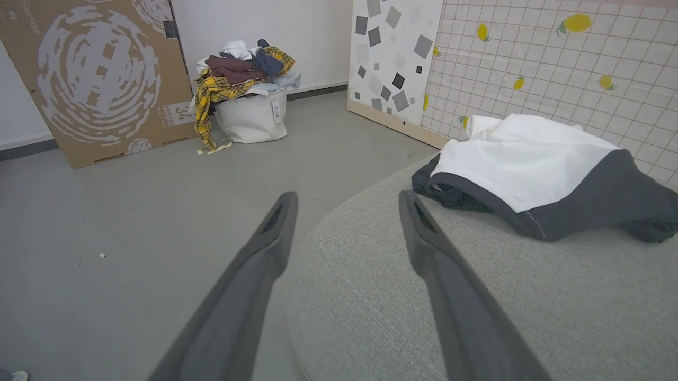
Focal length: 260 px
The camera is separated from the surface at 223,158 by 1.212 m.
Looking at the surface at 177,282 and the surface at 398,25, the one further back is the surface at 398,25.
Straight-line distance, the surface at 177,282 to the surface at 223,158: 0.671 m.
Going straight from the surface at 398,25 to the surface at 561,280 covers 1.261 m.
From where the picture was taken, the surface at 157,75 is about 1.117 m away.
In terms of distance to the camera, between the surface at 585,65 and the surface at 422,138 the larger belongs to the surface at 422,138.
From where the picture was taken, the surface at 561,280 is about 0.226 m away.
